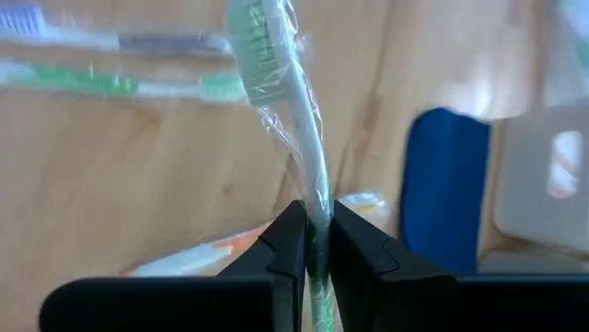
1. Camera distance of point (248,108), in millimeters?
Its depth is about 208 millimeters.
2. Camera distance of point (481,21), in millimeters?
Its depth is about 305 millimeters.
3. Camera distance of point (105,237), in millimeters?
Its depth is about 172 millimeters.
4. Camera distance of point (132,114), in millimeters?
Its depth is about 180 millimeters.
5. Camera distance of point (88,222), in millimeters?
Its depth is about 169 millimeters.
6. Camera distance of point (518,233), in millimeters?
Its depth is about 280 millimeters.
